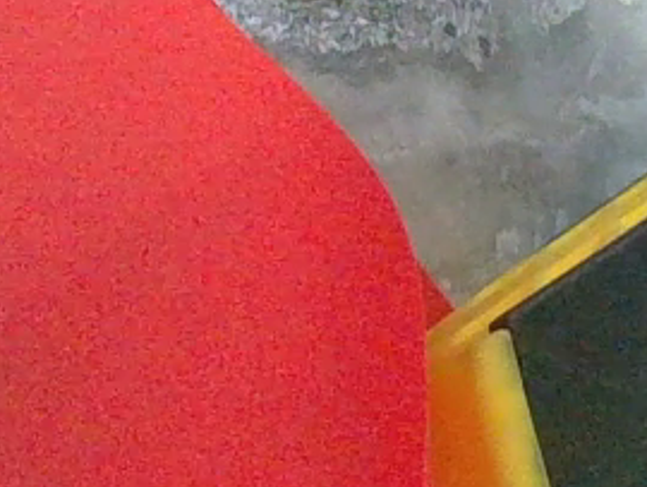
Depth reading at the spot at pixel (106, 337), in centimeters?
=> 11.4 centimeters
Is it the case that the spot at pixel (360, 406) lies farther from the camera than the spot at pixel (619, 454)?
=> Yes
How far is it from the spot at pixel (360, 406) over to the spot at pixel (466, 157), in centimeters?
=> 4.2 centimeters
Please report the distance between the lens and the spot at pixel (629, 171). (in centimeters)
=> 15.9 centimeters
